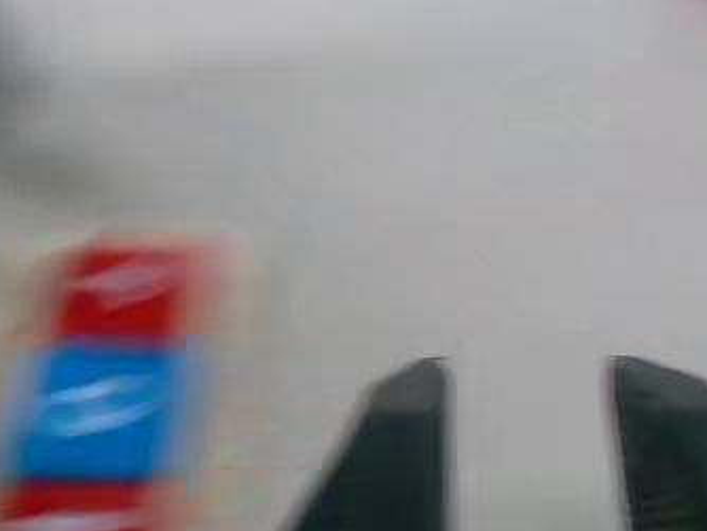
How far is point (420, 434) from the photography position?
0.248 ft

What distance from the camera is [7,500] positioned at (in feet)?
0.574

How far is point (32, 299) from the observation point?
215mm

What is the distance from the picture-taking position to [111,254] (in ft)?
0.724

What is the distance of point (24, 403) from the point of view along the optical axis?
0.189 m

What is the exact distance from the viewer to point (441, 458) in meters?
0.075

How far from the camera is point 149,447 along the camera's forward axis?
18.4 cm

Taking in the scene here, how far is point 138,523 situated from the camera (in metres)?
0.172
